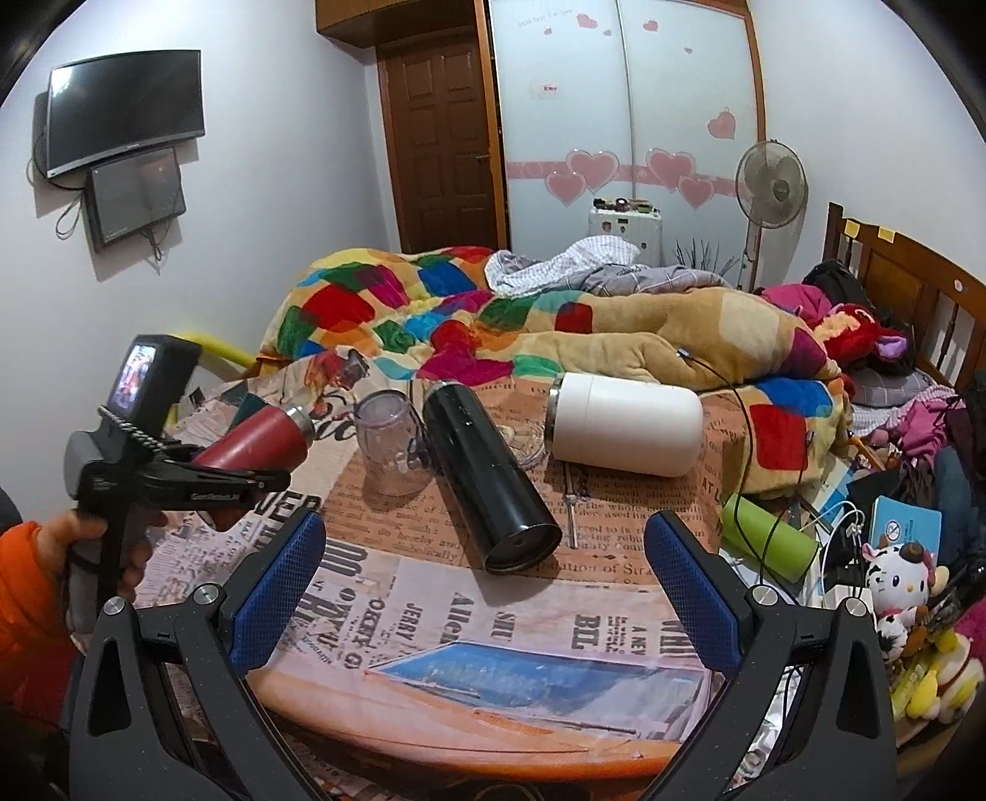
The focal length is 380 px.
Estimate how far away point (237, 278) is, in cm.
139.0
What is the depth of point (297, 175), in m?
1.648
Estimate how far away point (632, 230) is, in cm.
157.3
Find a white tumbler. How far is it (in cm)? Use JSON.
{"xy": [617, 424], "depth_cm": 30.8}
